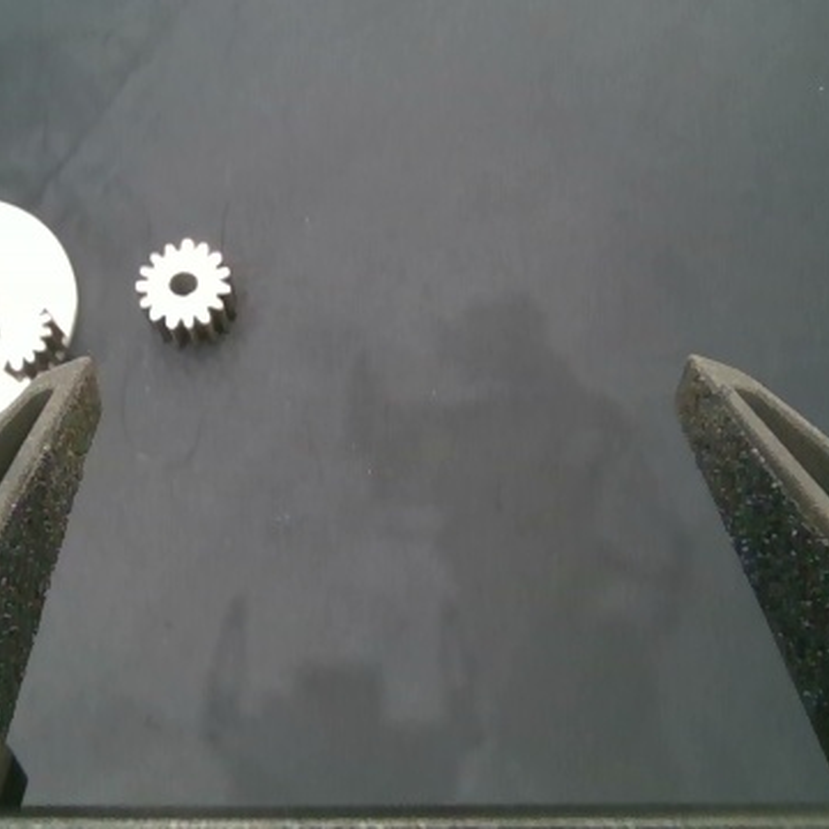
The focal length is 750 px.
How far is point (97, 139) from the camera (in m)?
0.45
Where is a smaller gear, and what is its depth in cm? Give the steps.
Pixel: (19, 337)
Edge pixels: (15, 376), (21, 312)
Size in the image = √((21 − 15)² + (376 − 312)²) = 64 px
Real size ≈ 3.4 cm
Distance from the camera = focal length × real size / size in the image = 750 × 3.4 / 64 = 39.8 cm
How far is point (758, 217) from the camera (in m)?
0.43
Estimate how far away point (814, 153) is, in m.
0.44
